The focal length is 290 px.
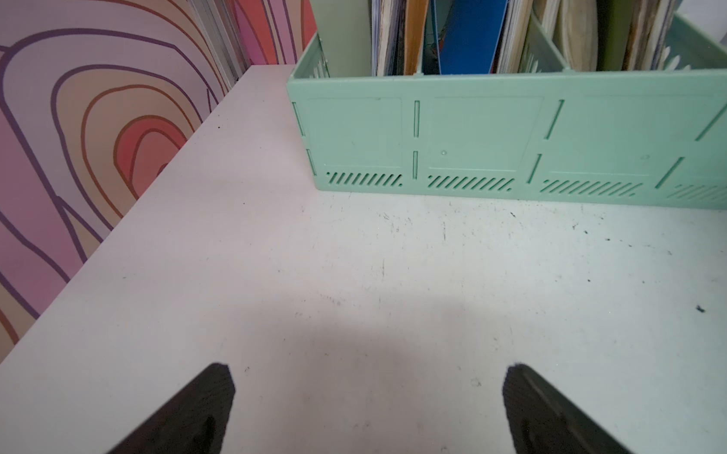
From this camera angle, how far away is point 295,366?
0.166 metres

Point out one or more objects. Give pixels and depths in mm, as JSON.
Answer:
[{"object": "mint file organiser", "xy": [489, 141], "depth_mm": 185}]

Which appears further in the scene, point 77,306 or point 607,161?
point 77,306

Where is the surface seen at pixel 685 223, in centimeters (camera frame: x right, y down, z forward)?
(21.6, -0.2, 19.2)

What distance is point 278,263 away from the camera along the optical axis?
208mm

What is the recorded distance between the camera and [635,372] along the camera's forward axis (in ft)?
0.476

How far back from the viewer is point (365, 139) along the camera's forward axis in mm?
199

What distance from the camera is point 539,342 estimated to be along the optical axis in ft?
0.519

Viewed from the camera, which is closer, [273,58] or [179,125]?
[179,125]

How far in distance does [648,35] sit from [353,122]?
0.176m

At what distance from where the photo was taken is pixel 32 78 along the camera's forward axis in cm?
22.7

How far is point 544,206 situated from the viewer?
8.34 inches

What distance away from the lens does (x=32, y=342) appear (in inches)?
7.62

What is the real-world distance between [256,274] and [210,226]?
0.222ft

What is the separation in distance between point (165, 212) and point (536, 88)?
11.40 inches

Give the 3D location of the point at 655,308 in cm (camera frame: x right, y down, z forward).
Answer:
(16.3, 4.2, 16.2)

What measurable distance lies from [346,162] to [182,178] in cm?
17.2
